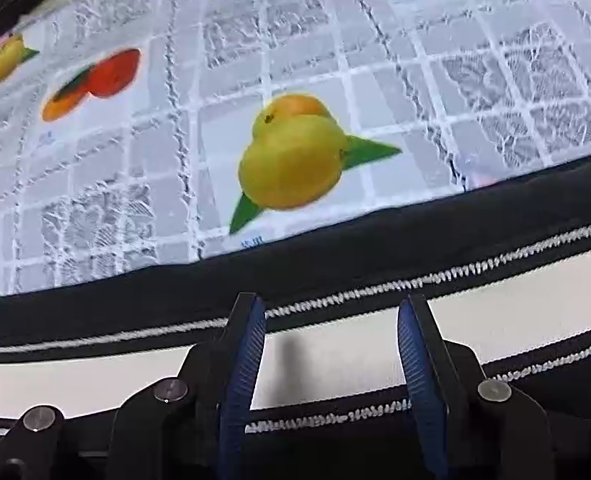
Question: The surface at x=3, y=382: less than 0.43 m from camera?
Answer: Yes

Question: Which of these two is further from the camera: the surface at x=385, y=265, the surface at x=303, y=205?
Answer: The surface at x=303, y=205

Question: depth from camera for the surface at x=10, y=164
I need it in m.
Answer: 0.265 m

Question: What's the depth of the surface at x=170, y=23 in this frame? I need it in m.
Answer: 0.287 m

